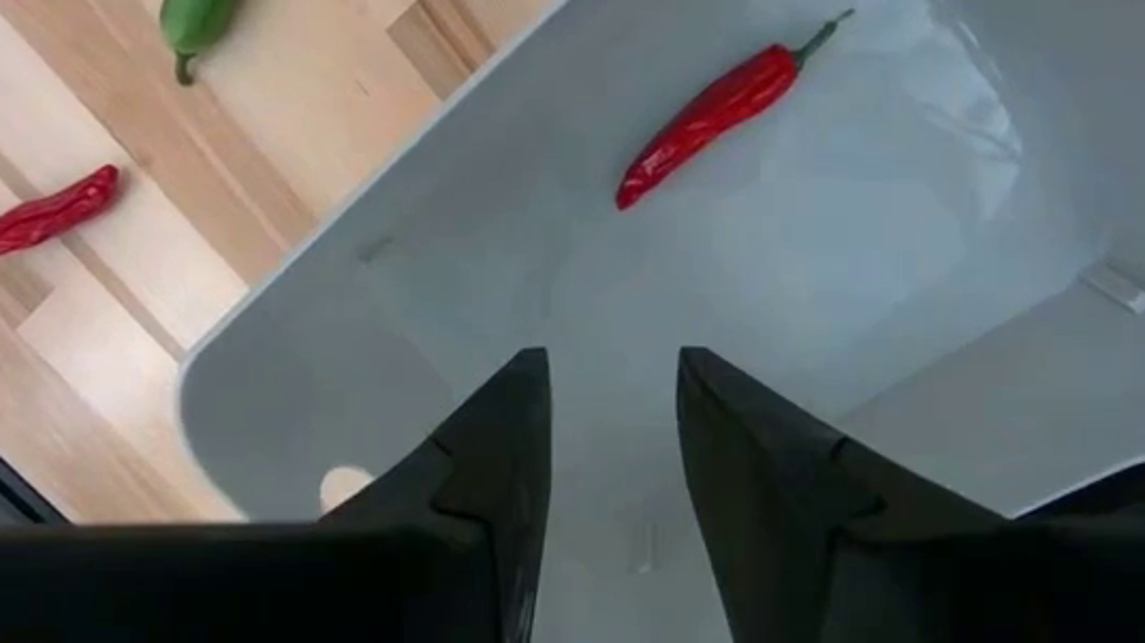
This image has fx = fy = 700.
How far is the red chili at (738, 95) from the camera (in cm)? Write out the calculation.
Actual span: about 6.2 cm
Endpoints: (621, 179), (839, 24)
Span in pixels = sqrt((839 - 621)^2 + (179 - 24)^2) = 267 px
Distance from the camera = focal length * actual span / span in pixels = 700 * 6.2 / 267 = 16.3 cm
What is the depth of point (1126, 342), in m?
0.15
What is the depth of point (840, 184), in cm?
17.5
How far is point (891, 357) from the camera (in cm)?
18.8
